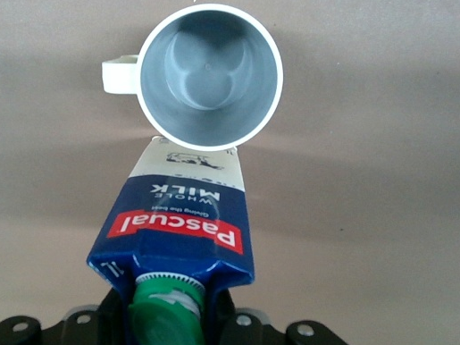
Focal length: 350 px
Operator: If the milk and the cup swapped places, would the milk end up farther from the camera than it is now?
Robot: yes
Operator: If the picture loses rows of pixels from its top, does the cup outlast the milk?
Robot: no
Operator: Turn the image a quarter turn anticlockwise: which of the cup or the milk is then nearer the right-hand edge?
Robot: the milk
